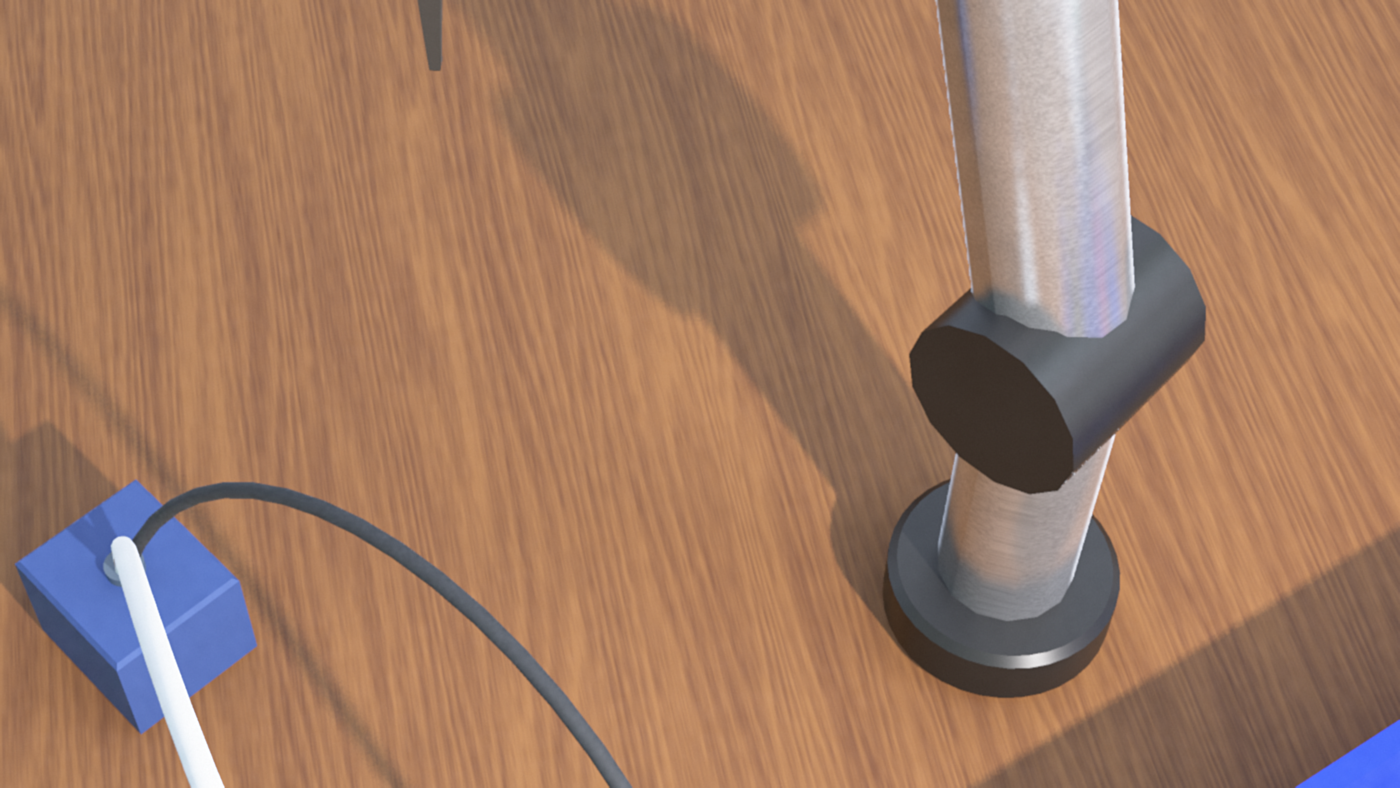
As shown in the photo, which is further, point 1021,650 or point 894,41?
point 894,41

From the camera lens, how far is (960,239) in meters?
1.168

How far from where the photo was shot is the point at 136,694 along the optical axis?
95.6cm

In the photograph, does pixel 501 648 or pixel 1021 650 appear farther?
pixel 1021 650

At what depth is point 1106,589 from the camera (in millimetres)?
996

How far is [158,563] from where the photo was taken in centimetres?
96.4

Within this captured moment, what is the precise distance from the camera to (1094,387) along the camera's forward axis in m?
0.833

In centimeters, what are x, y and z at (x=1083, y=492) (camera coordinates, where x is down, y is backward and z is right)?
(4.1, -91.6, 16.0)

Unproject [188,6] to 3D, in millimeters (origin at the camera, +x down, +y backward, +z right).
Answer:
(-224, -1263, -295)

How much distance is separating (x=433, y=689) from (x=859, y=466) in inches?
9.33

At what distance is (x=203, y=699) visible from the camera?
0.992 metres

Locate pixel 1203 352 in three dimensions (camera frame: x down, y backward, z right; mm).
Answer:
(-21, -1125, 259)

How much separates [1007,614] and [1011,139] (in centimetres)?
28.3

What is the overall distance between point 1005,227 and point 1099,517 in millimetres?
298

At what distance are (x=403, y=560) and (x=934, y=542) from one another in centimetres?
32.0

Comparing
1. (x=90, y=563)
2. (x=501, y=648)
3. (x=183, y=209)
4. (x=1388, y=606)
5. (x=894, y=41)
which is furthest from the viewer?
(x=894, y=41)

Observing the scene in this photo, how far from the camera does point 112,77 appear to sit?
1227 mm

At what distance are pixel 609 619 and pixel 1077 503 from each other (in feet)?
0.764

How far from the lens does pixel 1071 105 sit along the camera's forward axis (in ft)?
2.502

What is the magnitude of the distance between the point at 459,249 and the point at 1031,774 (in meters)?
0.410

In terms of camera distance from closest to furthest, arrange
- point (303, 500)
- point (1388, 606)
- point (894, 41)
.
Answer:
1. point (303, 500)
2. point (1388, 606)
3. point (894, 41)

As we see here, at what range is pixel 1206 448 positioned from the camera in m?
1.089

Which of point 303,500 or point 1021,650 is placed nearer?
point 303,500
